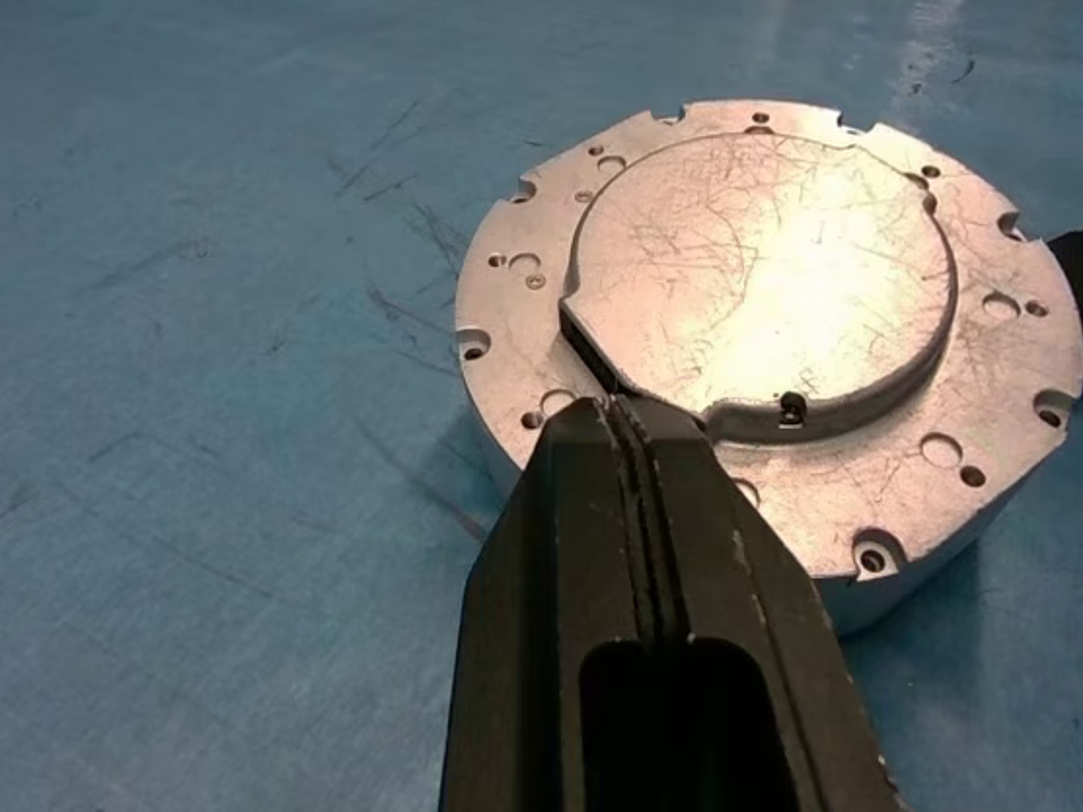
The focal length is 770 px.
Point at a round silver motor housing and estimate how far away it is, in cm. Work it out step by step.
Position in the image: (807, 281)
Endpoints: (486, 219), (1045, 456)
Size in pixels = √((1045 - 486)² + (456 - 219)²) = 607 px
Physical size ≈ 9.5 cm
Distance = focal length · physical size / size in pixels = 770 · 9.5 / 607 = 12.1 cm
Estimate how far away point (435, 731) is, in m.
0.111
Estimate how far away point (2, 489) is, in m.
0.143
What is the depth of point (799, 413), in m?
0.106
